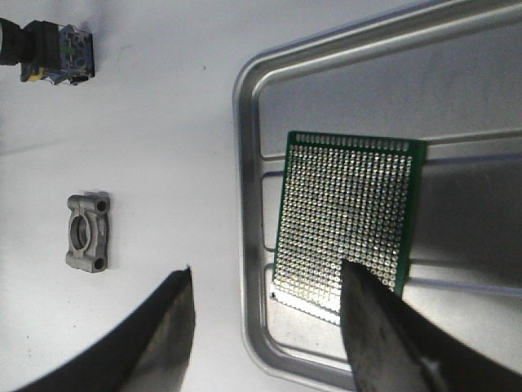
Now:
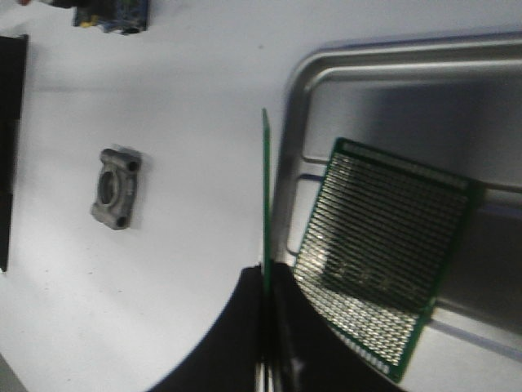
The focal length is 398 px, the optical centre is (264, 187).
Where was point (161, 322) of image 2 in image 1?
hidden
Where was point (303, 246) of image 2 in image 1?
[279, 239]
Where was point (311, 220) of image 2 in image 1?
[281, 214]
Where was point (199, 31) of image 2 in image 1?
[145, 65]
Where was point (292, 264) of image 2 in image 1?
[272, 260]
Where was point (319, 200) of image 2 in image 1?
[285, 193]
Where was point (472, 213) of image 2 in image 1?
[419, 170]
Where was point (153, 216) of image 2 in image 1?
[130, 250]
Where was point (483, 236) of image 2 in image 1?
[432, 188]
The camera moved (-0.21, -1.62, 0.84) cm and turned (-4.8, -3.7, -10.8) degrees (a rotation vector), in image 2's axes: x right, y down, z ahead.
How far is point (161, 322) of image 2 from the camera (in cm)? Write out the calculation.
In image 1: hidden, so can't triangulate
Estimated depth ≈ 27.2 cm
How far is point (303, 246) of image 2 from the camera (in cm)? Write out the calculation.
In image 1: (279, 239)
Lens distortion: small
Corrected for the turn = (279, 239) rotated by (4.8, 3.7, 10.8) degrees = (298, 210)
Disparity in y = 210 − 246 = -36 px
Pixels from centre = 210 − 187 = 23 px
Depth = (focal length × move down − pixels from centre × move ahead) / disparity = (398 × (-1.62) − 23 × 0.84) / (-36) = (-644.76 − 19.32) / (-36) = -664.08 / (-36) = 18.4 cm
